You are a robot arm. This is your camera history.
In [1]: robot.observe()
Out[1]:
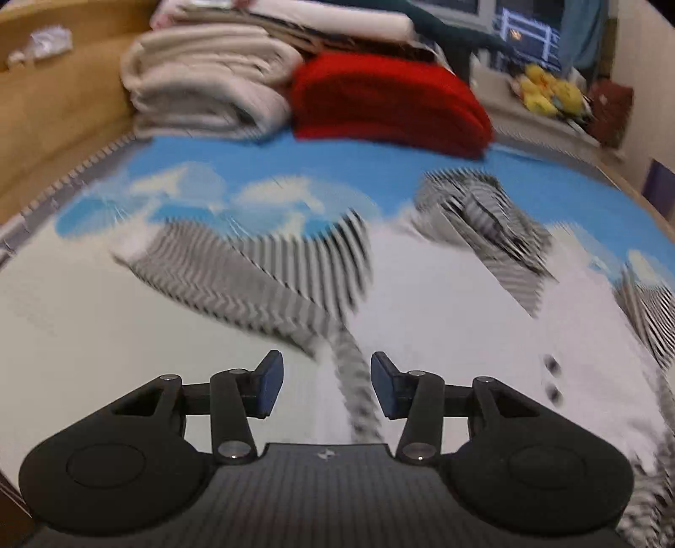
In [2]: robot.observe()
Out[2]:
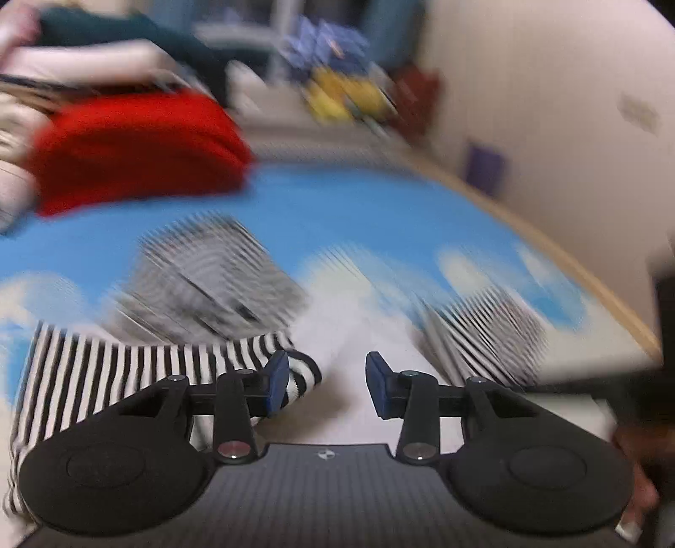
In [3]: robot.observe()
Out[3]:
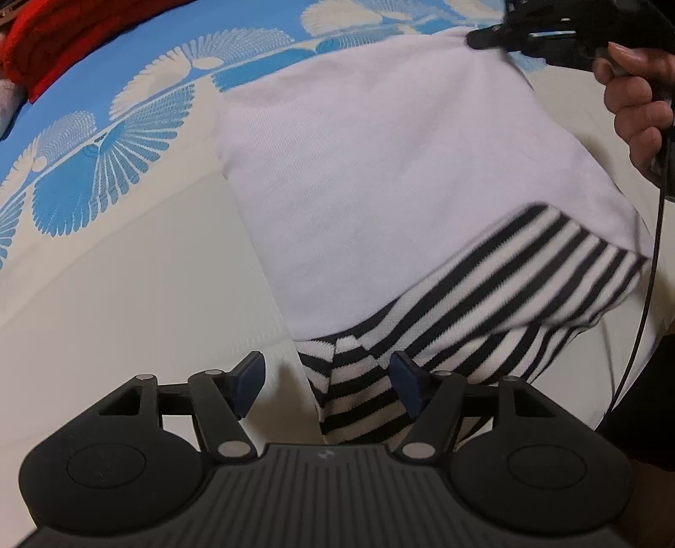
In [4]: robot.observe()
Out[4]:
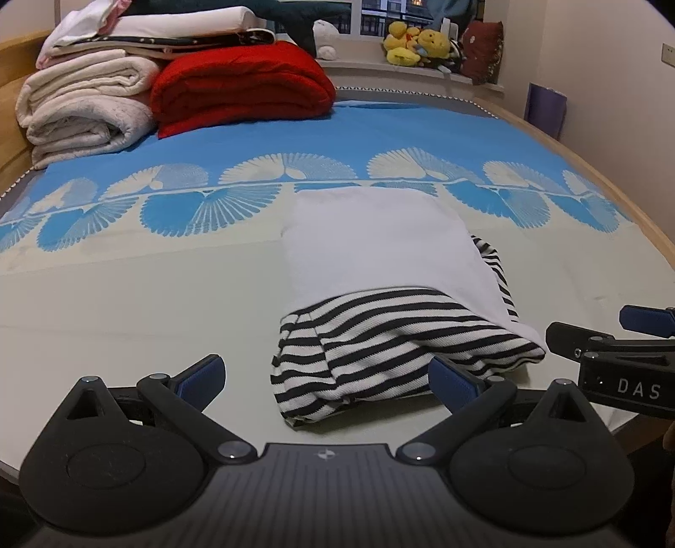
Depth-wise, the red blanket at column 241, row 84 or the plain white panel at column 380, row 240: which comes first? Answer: The plain white panel
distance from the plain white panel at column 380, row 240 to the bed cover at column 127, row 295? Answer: 13 inches
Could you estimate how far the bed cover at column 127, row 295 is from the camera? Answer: 14 inches
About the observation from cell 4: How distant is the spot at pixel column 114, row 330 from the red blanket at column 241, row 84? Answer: 31 inches
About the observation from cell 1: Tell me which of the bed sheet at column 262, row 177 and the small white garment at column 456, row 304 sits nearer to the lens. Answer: The small white garment
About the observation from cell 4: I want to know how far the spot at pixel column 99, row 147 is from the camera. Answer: 30 inches
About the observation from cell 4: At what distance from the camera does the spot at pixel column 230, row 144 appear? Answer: 29 inches
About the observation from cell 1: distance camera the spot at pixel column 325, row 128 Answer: 32 inches
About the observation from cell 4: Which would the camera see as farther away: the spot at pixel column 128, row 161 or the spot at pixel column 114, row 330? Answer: The spot at pixel column 128, row 161
